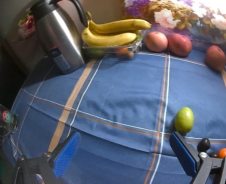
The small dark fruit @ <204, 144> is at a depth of 12.7 centimeters.
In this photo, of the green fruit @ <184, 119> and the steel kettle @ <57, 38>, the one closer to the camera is the green fruit.
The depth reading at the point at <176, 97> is 21.1 centimeters.
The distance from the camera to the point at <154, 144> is 17.0 centimeters.
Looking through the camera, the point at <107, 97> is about 25.1 centimeters away.
